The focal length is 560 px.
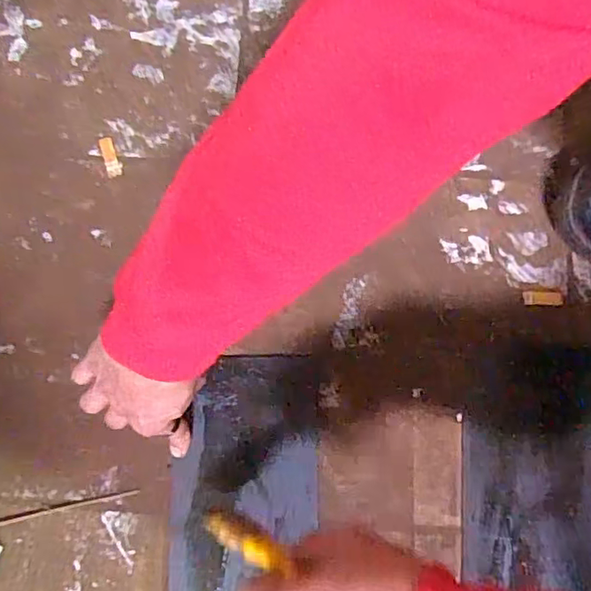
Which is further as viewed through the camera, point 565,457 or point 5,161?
point 5,161

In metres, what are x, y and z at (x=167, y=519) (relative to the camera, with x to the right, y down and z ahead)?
(-0.105, 0.183, 0.459)

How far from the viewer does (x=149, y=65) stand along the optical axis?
0.529m

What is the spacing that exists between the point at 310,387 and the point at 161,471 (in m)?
0.142

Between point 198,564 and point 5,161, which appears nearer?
point 198,564

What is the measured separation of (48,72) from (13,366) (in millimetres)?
277

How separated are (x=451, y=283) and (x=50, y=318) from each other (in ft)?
1.154

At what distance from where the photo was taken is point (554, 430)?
466 millimetres

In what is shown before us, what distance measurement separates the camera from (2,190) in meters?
0.509

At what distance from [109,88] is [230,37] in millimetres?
124

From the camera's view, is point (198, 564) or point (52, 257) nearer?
point (198, 564)

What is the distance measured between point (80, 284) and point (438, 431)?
0.334 metres

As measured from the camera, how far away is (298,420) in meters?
0.471

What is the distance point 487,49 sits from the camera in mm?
207

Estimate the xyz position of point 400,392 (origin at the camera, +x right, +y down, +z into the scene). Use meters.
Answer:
(0.089, 0.082, 0.476)

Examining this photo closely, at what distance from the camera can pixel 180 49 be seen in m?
0.532

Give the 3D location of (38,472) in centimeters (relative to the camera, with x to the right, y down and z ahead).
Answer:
(-21.4, 14.8, 46.7)

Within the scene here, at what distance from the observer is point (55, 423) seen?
47.6 centimetres

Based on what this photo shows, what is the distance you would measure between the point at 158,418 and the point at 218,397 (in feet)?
0.312

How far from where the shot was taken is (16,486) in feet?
1.525

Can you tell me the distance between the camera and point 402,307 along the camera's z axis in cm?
48.6
